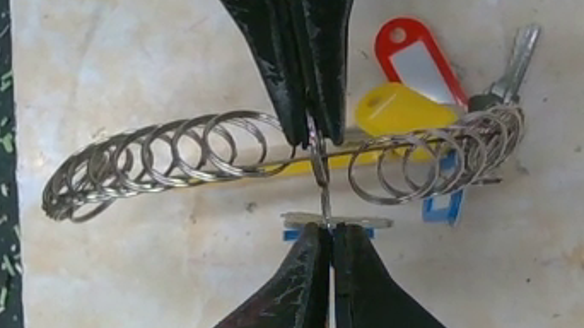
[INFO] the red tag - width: 2.0 cm.
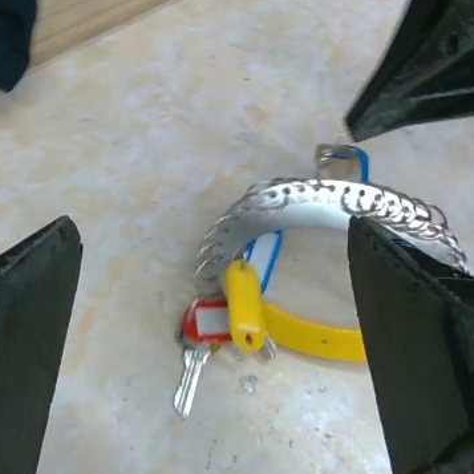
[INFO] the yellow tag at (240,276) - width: 1.6 cm.
